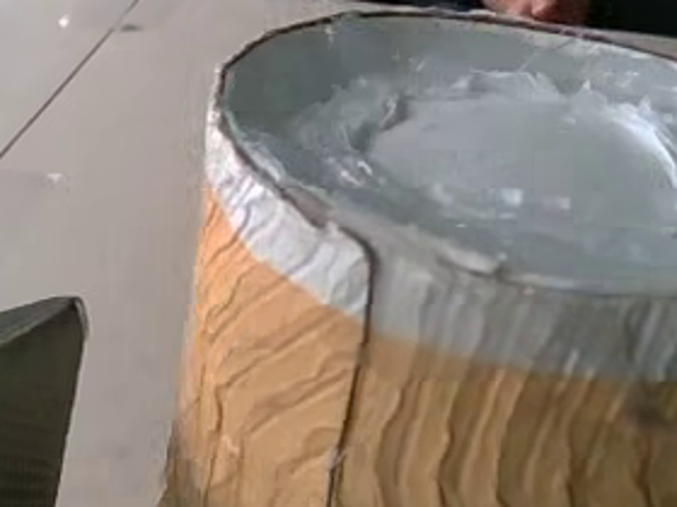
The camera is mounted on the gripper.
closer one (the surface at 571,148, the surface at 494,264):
the surface at 494,264
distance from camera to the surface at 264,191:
6.8cm
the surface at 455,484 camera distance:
6.6cm
